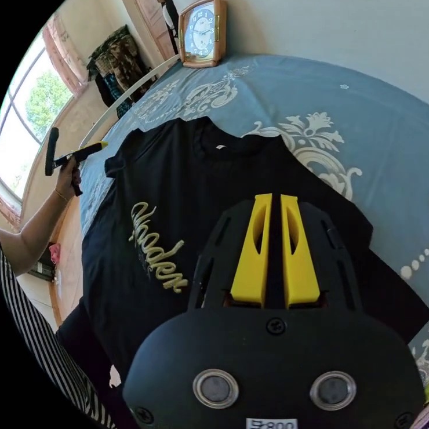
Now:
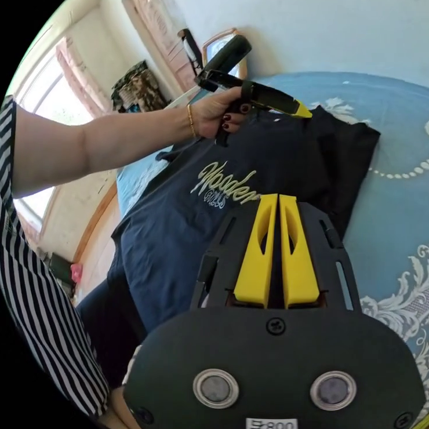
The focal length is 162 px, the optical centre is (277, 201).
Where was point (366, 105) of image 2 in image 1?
[362, 138]
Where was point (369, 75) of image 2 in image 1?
[377, 80]
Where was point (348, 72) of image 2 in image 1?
[350, 70]
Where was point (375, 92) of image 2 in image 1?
[380, 114]
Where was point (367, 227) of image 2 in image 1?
hidden
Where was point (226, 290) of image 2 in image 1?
on the gripper
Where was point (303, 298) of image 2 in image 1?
on the gripper
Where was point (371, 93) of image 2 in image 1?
[375, 116]
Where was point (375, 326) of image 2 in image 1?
on the gripper
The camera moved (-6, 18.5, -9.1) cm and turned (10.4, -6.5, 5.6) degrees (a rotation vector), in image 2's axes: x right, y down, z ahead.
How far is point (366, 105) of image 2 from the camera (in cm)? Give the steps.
Match in image 1: (362, 138)
Lens distortion: too large to triangulate
Depth ≈ 38.7 cm
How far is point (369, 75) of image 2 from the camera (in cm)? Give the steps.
Match in image 1: (377, 80)
Lens distortion: too large to triangulate
Depth ≈ 49.5 cm
